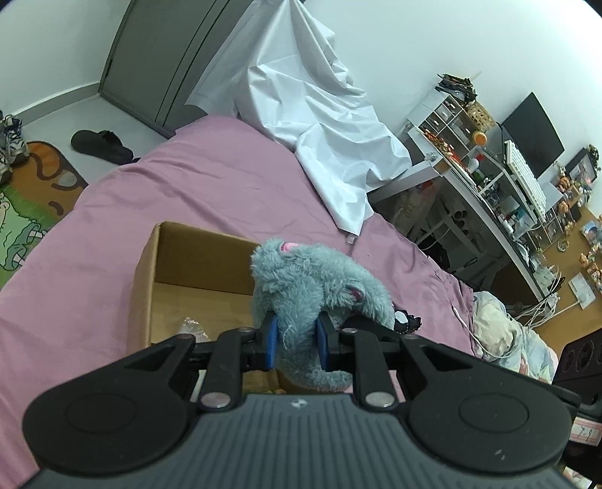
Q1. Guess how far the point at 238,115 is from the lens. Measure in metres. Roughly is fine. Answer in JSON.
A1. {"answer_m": 0.64}

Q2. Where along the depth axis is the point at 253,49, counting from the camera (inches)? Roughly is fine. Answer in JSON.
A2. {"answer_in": 21}

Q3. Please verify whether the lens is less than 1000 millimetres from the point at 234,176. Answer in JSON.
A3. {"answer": true}

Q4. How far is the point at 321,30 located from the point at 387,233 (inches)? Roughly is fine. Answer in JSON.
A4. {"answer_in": 28}

